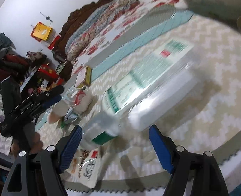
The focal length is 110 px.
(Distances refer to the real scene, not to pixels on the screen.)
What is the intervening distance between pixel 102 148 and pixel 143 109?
4.19 inches

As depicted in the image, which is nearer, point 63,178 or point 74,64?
point 63,178

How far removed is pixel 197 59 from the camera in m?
0.142

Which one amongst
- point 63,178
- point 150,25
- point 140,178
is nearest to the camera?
point 140,178

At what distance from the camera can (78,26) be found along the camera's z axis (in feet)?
5.713

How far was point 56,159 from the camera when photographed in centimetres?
5.9

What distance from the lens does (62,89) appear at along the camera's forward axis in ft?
0.701

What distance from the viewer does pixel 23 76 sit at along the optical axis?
1.323 m

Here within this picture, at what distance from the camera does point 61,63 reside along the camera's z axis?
1.855 m

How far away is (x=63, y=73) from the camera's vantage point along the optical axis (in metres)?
1.843

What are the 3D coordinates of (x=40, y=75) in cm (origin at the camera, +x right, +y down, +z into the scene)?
(-157.2, -45.7, 169.4)

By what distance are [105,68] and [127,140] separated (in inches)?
9.60

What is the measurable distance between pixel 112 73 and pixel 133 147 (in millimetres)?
202

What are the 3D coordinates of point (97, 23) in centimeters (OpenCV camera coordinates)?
(-33.4, -111.5, 132.5)

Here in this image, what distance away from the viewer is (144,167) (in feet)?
0.374

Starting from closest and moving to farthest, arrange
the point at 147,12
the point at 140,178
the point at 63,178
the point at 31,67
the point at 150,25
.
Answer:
the point at 140,178, the point at 63,178, the point at 150,25, the point at 147,12, the point at 31,67

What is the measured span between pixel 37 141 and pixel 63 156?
0.600ft

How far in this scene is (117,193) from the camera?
0.109m

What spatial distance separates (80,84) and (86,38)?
121.5cm

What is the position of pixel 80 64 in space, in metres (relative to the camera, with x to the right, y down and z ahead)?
(-0.358, -0.302, 0.897)

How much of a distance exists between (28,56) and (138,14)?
2.245 m

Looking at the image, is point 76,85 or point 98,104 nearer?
point 98,104
